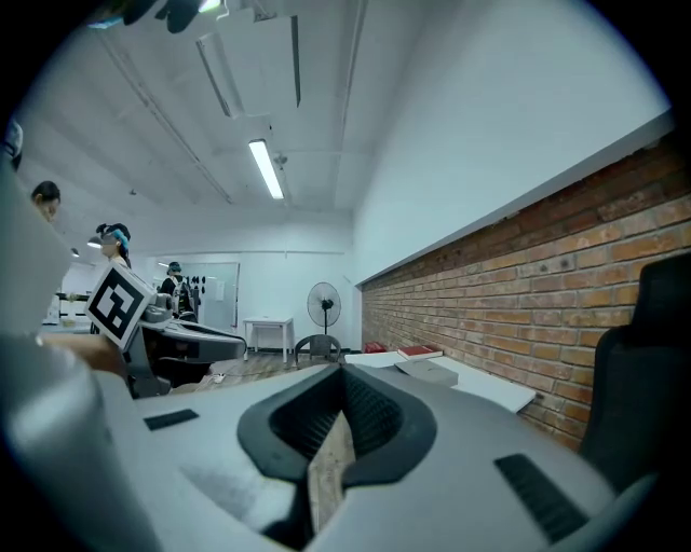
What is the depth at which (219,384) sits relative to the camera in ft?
5.09

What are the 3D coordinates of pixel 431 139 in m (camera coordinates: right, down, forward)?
(0.514, -0.846, 0.729)

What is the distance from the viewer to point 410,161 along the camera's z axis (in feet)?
3.28

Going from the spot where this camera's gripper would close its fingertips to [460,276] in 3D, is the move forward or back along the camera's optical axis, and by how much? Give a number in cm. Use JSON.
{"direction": "forward", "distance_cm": 68.2}

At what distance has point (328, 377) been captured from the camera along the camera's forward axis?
0.10 meters

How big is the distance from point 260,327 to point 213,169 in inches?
123.70

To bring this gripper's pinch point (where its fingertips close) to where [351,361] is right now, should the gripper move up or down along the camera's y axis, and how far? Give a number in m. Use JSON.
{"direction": "down", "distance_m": 0.421}

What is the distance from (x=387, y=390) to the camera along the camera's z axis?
73 mm

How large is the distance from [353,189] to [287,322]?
8.856 feet

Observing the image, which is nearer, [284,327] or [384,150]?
[384,150]

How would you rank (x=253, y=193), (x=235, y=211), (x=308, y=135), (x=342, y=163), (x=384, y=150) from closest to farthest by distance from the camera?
(x=384, y=150) < (x=308, y=135) < (x=342, y=163) < (x=253, y=193) < (x=235, y=211)

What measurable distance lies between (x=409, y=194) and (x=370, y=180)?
1273mm

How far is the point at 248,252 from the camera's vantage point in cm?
321.1

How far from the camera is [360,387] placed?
8.7 centimetres

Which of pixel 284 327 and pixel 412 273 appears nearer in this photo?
pixel 412 273

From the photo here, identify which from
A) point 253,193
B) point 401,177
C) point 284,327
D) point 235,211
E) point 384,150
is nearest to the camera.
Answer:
point 401,177

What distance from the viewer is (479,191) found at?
490 millimetres

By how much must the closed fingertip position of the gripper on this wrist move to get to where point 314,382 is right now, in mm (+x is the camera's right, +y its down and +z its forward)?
(-11, 7, -21)

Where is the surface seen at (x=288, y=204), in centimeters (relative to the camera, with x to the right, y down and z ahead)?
(-122.3, -164.7, 322.7)

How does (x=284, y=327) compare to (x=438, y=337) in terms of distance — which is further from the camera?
(x=284, y=327)

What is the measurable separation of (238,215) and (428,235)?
4.02 m

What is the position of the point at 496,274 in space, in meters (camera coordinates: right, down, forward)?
(0.659, -0.027, 0.565)

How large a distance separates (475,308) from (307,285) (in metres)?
2.94

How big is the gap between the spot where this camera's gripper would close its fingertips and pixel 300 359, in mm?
3041

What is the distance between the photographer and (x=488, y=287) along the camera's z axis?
60.5 cm

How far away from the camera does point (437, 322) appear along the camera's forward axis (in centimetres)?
96.5

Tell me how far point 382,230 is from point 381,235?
0.204 feet
